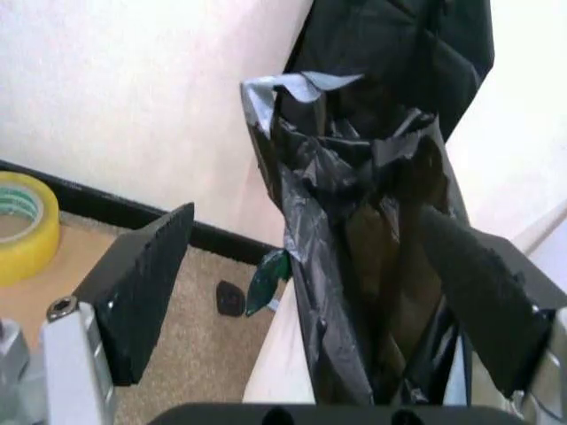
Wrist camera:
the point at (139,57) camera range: 417 mm
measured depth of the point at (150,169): 508 mm
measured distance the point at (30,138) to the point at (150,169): 181 mm
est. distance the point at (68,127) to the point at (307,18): 395 mm
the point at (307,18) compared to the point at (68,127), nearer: the point at (307,18)
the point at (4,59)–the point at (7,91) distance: 38 mm
